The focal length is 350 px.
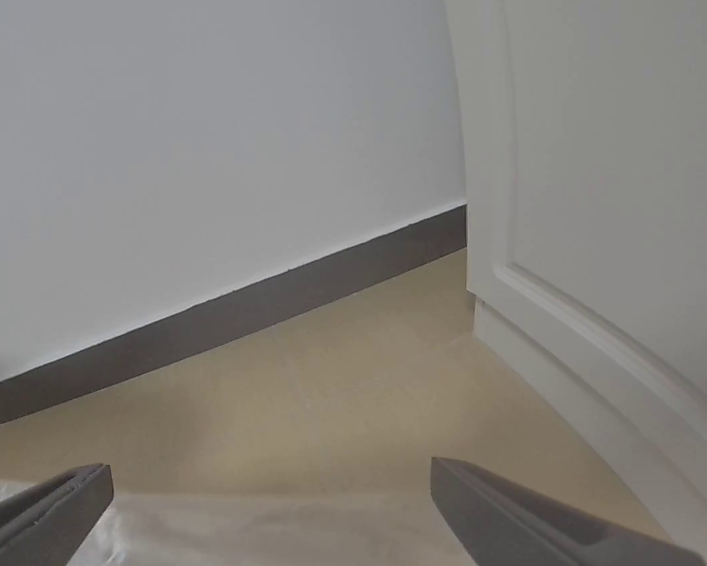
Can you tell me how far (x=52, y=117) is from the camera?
0.320 meters

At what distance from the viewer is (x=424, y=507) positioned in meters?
0.323

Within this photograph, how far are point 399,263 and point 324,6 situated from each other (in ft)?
1.455

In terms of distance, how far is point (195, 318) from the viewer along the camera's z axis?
53.4 centimetres

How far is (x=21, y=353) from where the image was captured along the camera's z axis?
41.5 cm

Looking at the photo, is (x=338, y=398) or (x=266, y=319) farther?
(x=266, y=319)

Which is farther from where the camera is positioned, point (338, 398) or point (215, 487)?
point (338, 398)

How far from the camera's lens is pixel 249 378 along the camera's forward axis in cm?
50.4

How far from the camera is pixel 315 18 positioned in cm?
42.4

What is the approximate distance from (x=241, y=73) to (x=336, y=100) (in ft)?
0.478

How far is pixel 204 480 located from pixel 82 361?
324 millimetres

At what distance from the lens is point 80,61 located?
0.310m

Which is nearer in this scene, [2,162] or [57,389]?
[2,162]

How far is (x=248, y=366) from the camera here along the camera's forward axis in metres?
0.527

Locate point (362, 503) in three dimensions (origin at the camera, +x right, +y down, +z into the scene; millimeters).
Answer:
(19, 230, 333)

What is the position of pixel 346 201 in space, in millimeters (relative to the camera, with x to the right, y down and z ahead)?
(-10, -132, 569)

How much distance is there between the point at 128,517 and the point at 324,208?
0.527 meters

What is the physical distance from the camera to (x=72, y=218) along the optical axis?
38.5cm

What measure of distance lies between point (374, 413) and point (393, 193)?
0.360 metres

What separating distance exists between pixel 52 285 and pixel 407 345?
1.835 ft

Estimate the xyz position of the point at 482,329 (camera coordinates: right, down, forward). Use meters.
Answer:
(0.185, 0.064, 0.496)

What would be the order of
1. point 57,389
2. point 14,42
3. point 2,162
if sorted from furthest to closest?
point 57,389, point 2,162, point 14,42

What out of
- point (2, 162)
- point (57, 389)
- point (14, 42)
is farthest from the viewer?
point (57, 389)
